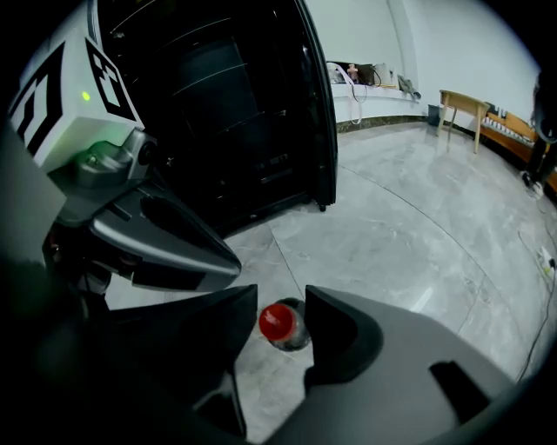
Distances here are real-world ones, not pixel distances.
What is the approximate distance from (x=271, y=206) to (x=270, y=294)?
233mm

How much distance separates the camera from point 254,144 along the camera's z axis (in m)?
0.302

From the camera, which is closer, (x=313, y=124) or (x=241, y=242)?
(x=313, y=124)

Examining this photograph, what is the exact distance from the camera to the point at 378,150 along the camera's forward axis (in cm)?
59.2

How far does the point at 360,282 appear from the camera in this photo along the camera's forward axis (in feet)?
0.746

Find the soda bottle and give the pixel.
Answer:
(278, 322)

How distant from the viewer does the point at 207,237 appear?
0.104 m

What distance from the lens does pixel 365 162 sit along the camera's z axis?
0.533m

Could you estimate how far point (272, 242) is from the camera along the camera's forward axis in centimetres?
35.9

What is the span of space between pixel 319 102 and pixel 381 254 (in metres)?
0.337

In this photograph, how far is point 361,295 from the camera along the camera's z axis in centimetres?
21.0

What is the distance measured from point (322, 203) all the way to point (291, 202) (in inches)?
3.63

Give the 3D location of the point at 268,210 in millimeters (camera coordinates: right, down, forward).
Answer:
(-34, -33, 387)

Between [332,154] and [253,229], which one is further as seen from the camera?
[253,229]

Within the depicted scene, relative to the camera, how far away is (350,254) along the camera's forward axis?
0.899ft

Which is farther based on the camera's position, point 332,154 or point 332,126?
point 332,154

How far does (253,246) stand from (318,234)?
181 millimetres

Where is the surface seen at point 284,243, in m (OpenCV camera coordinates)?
(0.011, 0.058, 0.345)
